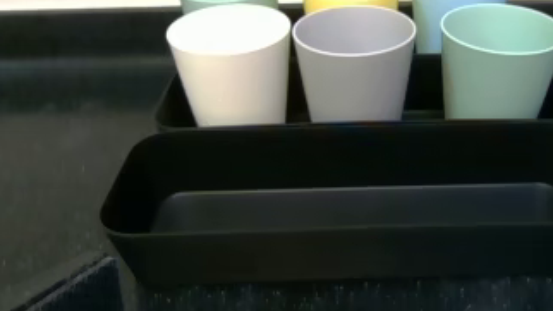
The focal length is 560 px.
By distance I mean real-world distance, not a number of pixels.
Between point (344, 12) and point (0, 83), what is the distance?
12.33 inches

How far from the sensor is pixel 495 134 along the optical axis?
1.016ft

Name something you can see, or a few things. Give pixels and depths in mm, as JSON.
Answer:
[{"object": "back tray", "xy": [174, 103], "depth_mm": 387}]

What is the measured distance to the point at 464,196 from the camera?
0.33 meters

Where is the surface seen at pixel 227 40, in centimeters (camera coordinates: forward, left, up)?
(37.3, 3.1, 7.6)

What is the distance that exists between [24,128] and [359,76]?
0.877 feet

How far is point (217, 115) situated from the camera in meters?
0.35

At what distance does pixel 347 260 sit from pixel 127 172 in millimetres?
132

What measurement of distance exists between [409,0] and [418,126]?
0.623 feet

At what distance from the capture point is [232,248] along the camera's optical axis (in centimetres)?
27.1

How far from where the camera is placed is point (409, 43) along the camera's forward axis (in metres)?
0.32

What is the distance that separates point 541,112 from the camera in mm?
340

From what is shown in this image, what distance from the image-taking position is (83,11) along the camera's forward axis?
515 millimetres

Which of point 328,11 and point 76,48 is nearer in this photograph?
point 328,11

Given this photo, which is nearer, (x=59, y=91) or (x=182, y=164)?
(x=182, y=164)

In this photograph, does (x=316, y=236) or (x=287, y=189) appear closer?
(x=316, y=236)

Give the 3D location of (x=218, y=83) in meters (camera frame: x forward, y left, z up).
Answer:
(0.337, 0.033, 0.043)

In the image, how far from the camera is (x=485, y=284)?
27.6cm
